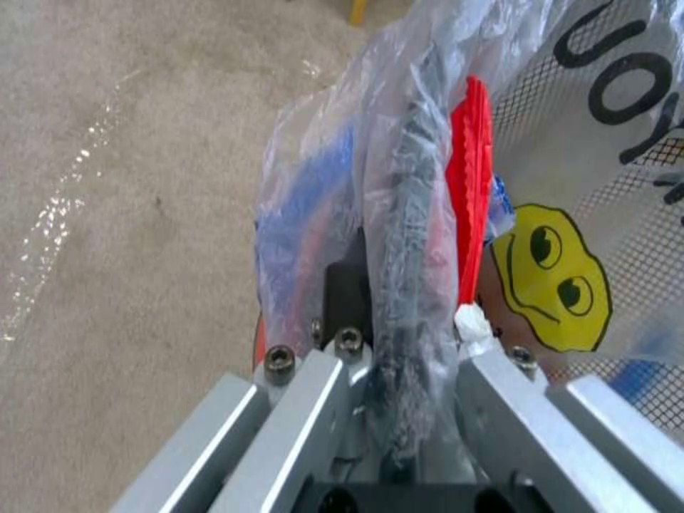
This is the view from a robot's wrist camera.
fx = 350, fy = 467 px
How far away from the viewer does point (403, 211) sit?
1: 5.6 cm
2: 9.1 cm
2
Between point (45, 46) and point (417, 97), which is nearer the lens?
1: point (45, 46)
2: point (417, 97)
2
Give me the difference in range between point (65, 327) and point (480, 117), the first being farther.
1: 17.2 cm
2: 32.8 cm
2
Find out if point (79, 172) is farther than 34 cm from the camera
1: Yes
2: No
1
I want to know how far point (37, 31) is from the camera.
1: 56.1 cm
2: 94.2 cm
1
